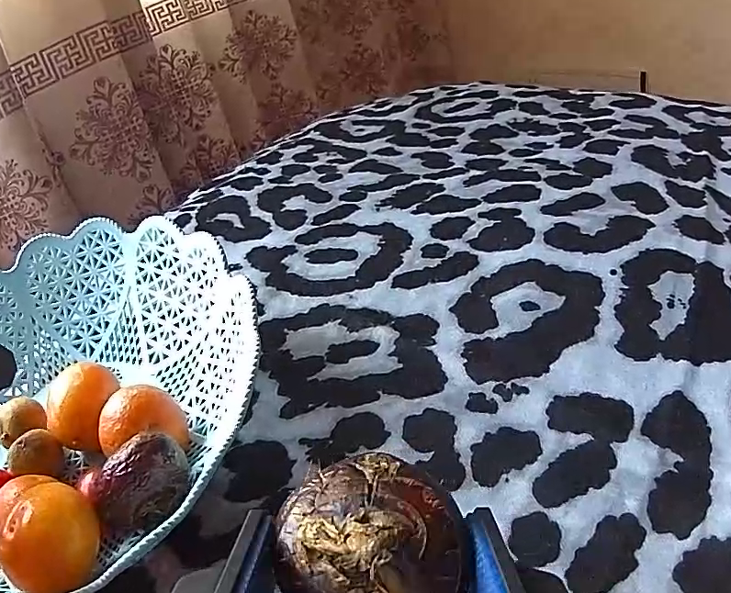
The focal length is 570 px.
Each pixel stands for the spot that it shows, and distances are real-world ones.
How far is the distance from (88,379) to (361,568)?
7.31 inches

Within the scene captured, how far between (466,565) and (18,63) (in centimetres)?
71.3

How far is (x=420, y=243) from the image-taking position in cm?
31.4

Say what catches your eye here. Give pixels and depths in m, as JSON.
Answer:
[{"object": "dark brown fruit", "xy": [369, 551], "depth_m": 0.097}, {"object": "bed", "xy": [695, 344], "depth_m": 0.213}]

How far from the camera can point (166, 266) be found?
0.929 ft

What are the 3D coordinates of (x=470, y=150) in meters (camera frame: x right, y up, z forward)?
(0.077, 0.110, 0.405)

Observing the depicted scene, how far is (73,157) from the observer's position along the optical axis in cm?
63.7

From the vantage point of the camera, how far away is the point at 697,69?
1.27 meters

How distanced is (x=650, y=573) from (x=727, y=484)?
0.153 ft

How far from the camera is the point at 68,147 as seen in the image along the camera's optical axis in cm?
63.0

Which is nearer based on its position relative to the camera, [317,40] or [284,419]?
[284,419]

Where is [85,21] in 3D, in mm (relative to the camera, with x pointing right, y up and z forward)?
(-337, 350, 575)

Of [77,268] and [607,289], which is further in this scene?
[77,268]

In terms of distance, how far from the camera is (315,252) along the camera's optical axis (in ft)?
1.08

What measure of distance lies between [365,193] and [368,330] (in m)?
0.13

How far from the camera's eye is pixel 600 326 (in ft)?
0.77

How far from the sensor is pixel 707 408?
18.9cm
